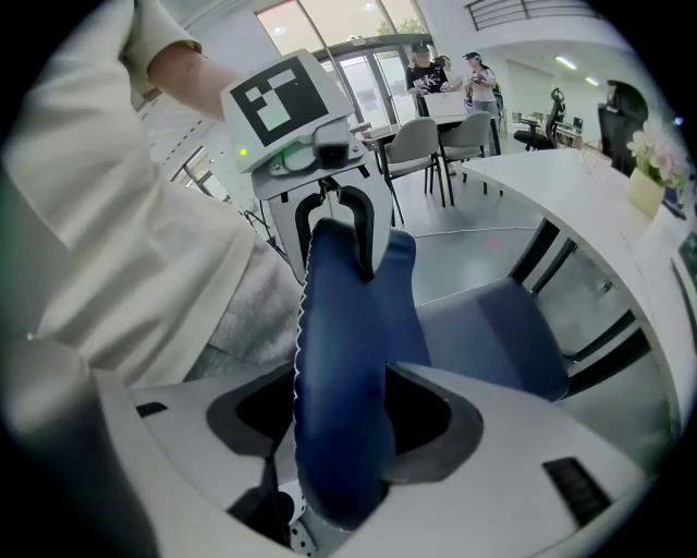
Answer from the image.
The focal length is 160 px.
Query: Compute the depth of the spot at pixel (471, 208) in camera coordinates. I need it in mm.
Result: I'd estimate 1181 mm.
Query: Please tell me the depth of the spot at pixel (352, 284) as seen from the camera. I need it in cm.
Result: Roughly 15.8 cm from the viewpoint.
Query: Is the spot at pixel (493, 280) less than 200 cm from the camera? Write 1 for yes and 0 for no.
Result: 1
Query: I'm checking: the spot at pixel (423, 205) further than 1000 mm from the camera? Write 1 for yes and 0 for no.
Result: 1
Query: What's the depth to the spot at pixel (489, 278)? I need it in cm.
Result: It's roughly 84.3 cm from the lens.
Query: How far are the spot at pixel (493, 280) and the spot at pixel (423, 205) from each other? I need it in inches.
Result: It comes to 37.8 in.
